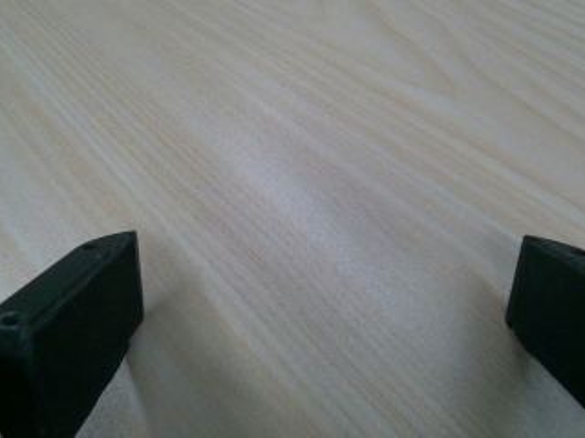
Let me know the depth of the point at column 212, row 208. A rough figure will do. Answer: 11 cm
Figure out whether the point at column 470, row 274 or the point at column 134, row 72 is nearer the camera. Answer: The point at column 470, row 274
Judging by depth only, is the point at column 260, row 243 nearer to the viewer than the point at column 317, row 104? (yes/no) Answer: Yes
